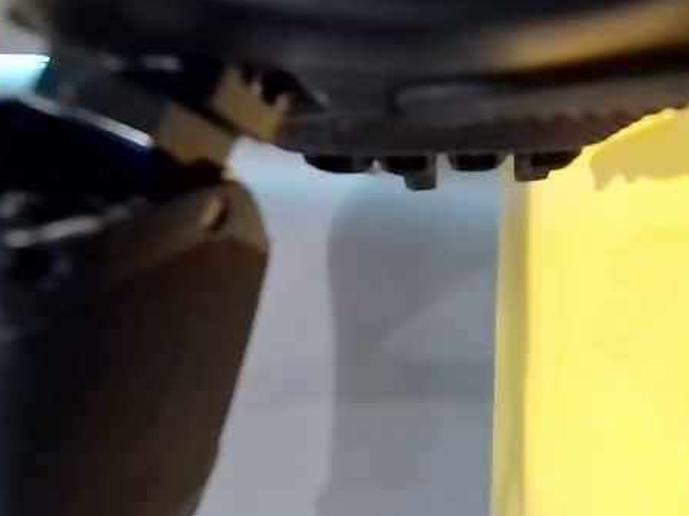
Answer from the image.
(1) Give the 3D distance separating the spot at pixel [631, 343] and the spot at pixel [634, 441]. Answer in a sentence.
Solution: Between the spot at pixel [631, 343] and the spot at pixel [634, 441], the distance is 3.8cm.
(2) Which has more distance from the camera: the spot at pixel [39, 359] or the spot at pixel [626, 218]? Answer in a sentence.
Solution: Between the spot at pixel [626, 218] and the spot at pixel [39, 359], the object deeper in the scene is the spot at pixel [626, 218].
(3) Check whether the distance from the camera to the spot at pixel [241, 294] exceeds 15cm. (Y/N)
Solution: N
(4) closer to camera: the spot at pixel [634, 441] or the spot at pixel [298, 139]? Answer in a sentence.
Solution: Between the spot at pixel [298, 139] and the spot at pixel [634, 441], the nearer to the camera turns out to be the spot at pixel [298, 139].
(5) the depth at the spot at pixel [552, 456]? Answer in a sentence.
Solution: In this image, the depth of the spot at pixel [552, 456] is roughly 24.9cm.
